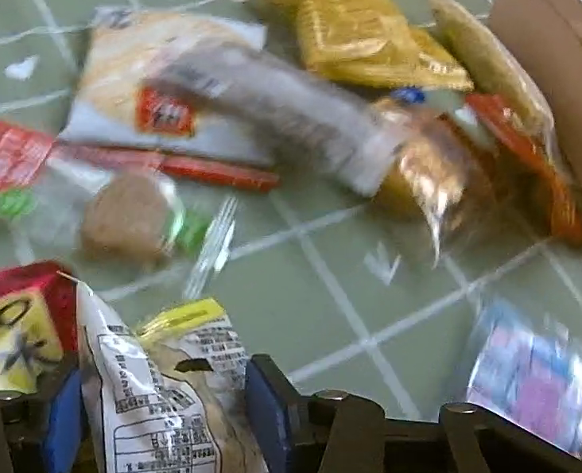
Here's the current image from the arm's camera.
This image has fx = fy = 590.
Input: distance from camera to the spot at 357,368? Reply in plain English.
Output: Roughly 194mm from the viewpoint.
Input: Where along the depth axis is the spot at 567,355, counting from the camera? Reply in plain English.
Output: Depth: 201mm.
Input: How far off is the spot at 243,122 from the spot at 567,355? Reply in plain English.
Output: About 148mm apart.
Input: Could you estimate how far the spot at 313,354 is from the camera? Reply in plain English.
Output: The spot at 313,354 sits about 194mm away.
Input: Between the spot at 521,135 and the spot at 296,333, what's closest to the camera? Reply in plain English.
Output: The spot at 296,333, by the look of it.
